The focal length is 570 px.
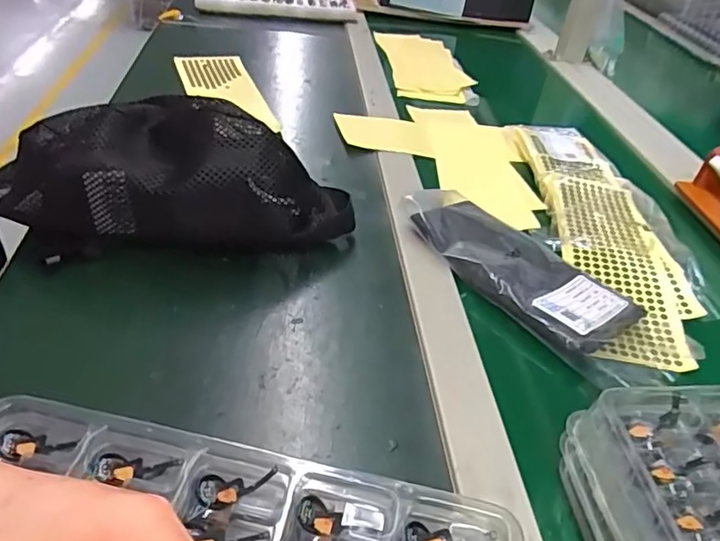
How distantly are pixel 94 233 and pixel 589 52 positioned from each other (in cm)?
88.6

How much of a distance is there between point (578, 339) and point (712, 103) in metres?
1.104

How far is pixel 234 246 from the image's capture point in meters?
0.461

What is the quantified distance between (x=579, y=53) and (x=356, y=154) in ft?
2.004

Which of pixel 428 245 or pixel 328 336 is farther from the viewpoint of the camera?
pixel 428 245

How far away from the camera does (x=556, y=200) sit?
0.562 metres

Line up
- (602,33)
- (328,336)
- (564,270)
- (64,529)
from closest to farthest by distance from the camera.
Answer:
(64,529) → (328,336) → (564,270) → (602,33)

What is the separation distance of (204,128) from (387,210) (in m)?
0.176

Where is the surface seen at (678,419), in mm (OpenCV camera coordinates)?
(173, 80, 311)

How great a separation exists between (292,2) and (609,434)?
917 millimetres

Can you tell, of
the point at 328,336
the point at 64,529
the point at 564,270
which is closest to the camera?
the point at 64,529

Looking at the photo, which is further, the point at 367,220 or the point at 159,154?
the point at 367,220

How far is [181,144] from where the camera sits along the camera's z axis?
0.438 meters

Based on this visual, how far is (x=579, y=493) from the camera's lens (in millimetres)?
326

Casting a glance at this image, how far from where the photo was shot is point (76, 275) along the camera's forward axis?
44.1 cm

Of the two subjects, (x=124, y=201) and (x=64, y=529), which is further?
(x=124, y=201)

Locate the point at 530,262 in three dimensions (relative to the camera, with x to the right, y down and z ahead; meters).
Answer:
(0.146, -0.007, 0.491)

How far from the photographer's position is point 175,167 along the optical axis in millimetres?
426

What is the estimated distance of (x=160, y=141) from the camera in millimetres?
440

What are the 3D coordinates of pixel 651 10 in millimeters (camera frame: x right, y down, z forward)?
(714, -636, 1405)

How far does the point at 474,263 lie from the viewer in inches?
18.34

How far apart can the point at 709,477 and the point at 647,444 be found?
0.099 feet

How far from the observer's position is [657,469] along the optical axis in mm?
290
